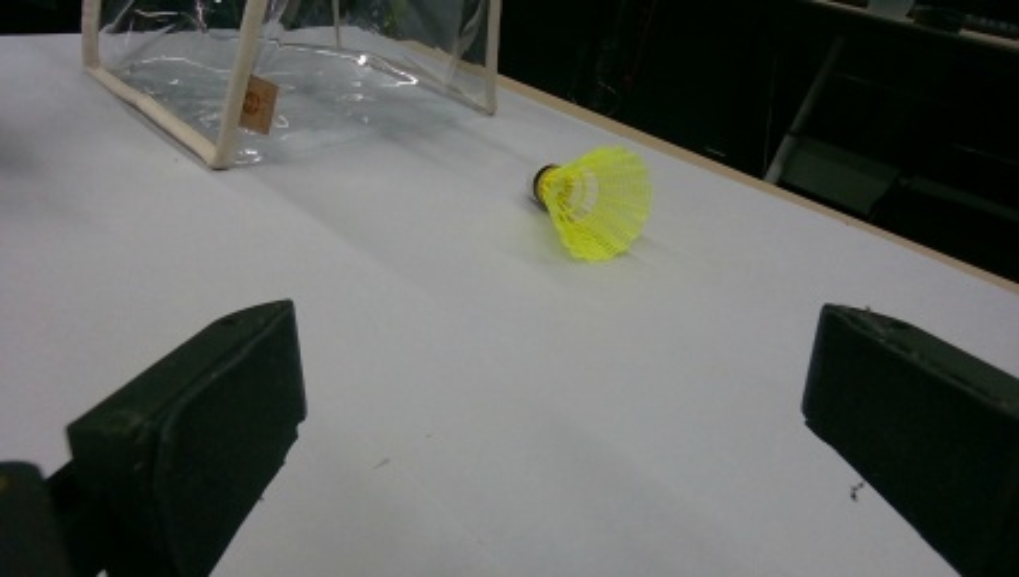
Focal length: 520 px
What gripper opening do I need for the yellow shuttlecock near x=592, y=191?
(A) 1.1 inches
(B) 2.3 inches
(B)
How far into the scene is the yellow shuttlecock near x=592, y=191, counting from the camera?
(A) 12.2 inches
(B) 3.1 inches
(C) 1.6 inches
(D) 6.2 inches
(A)
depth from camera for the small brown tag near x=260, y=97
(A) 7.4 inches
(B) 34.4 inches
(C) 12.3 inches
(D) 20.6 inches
(C)
